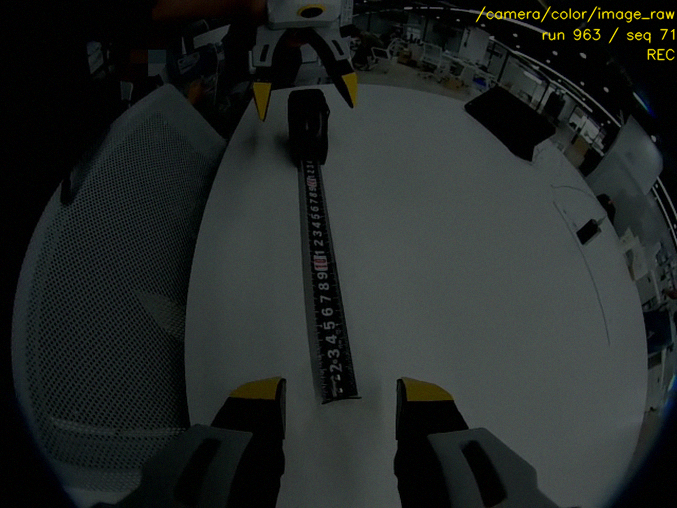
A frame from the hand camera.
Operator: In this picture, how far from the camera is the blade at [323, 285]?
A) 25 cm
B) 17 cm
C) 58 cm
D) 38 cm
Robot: B) 17 cm
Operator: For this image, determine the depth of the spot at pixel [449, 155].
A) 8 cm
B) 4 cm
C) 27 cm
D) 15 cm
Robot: C) 27 cm
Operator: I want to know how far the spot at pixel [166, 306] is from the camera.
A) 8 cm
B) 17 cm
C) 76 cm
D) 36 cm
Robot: B) 17 cm
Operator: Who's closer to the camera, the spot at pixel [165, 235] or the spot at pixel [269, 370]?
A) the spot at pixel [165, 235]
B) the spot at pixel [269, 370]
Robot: B) the spot at pixel [269, 370]
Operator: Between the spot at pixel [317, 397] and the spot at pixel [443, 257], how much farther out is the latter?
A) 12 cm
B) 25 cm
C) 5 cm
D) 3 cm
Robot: C) 5 cm
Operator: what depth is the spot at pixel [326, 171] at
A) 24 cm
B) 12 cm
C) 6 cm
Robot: A) 24 cm
